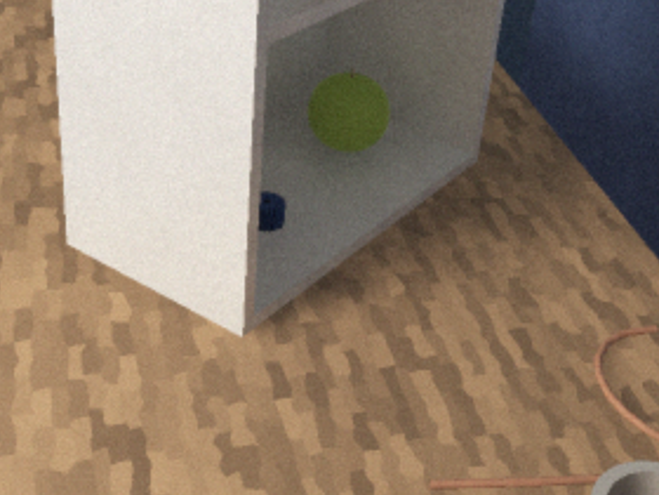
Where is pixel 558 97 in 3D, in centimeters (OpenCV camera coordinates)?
(41.6, -27.1, 195.1)

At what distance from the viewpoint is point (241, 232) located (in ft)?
2.64

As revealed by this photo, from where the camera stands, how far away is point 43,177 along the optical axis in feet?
3.36

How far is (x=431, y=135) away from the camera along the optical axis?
1.12 m

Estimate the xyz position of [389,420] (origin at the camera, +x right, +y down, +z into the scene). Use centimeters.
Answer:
(4.4, 12.4, 79.0)

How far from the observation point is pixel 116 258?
35.78 inches

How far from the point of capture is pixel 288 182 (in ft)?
3.37

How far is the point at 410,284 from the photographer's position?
3.050 ft

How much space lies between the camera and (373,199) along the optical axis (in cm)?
101.4

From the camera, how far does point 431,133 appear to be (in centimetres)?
111.8

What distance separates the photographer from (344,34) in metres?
1.13
